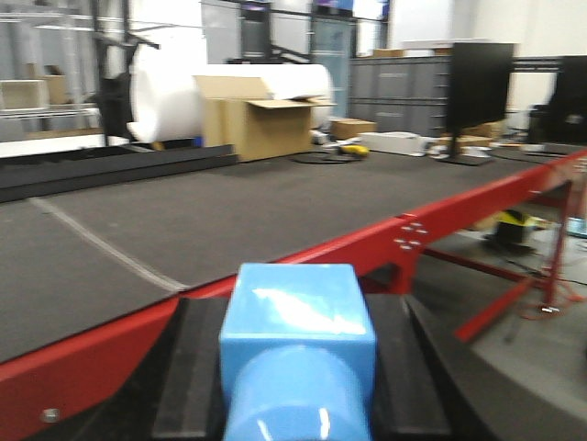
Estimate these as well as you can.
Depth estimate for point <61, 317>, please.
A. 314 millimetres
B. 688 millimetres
B. 688 millimetres
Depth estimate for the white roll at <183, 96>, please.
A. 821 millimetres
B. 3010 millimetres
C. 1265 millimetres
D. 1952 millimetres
D. 1952 millimetres
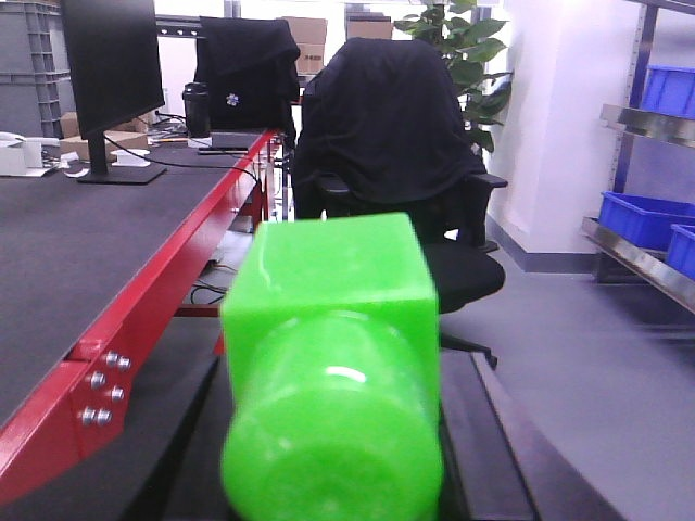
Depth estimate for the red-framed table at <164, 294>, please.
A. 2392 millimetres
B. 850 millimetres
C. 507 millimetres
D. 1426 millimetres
B. 850 millimetres
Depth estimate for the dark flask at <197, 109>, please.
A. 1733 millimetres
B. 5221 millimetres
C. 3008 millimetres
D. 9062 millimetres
A. 1733 millimetres
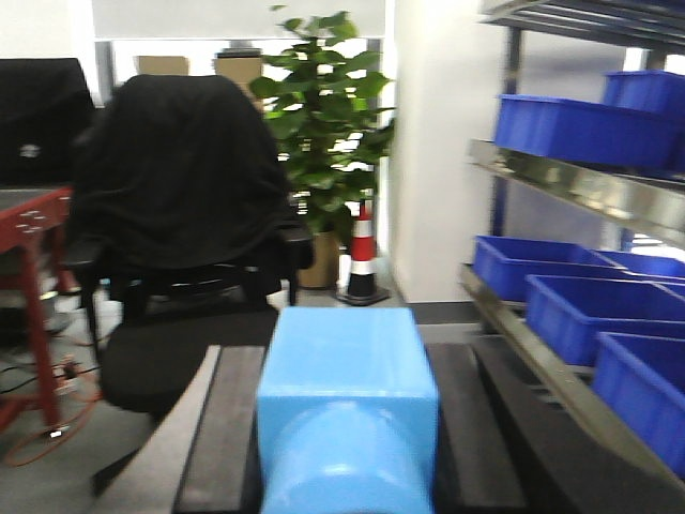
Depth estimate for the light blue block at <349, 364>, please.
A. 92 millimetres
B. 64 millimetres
A. 92 millimetres
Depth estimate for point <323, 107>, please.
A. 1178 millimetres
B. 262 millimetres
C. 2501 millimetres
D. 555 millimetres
C. 2501 millimetres
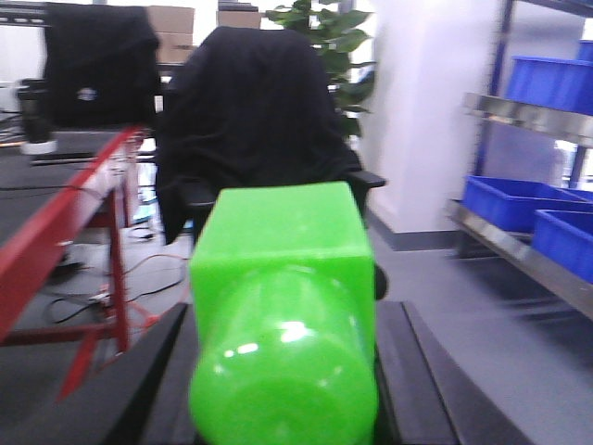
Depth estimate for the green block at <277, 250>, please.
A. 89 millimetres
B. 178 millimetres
A. 89 millimetres
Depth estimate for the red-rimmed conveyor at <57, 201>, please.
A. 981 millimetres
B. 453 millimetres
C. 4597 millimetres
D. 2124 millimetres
A. 981 millimetres
